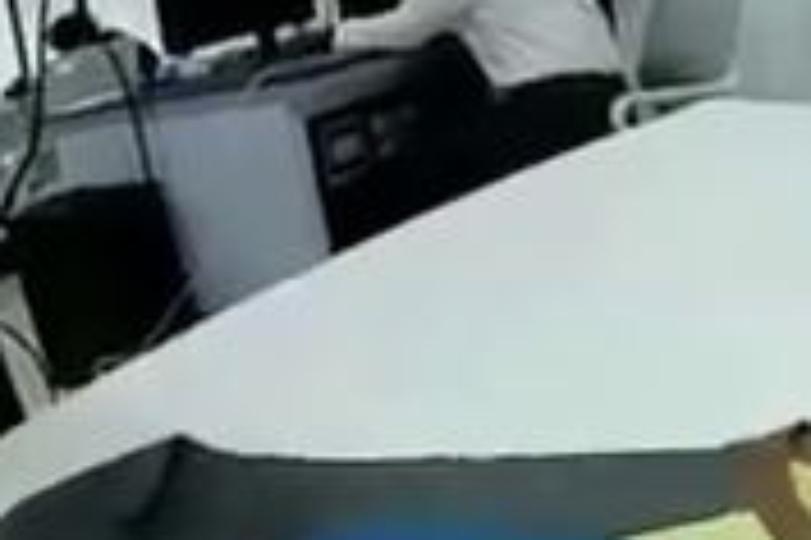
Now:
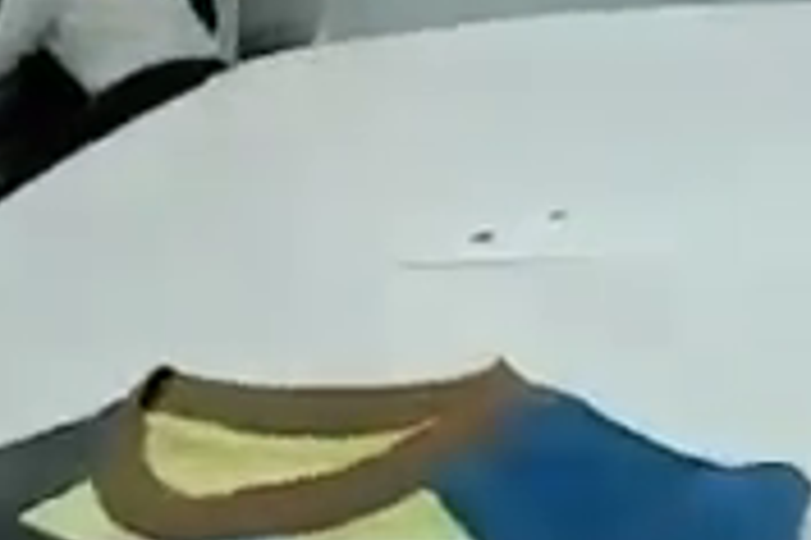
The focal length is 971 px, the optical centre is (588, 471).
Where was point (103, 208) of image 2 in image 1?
[616, 225]
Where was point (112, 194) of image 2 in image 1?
[621, 213]
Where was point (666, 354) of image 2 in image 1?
out of view
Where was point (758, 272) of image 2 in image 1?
out of view
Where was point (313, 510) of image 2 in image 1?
out of view
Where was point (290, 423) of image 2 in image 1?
out of view
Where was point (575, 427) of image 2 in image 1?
out of view
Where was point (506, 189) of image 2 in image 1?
out of view
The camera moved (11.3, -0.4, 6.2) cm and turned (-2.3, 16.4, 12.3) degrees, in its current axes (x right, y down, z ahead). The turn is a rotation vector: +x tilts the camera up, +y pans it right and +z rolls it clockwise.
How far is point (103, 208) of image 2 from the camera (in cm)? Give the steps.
Same point in image 1: (616, 225)
Lens distortion: too large to triangulate
Depth by eye: about 55.6 cm
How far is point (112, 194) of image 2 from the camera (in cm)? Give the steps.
Same point in image 1: (621, 213)
Lens distortion: too large to triangulate
Depth by eye: about 57.6 cm
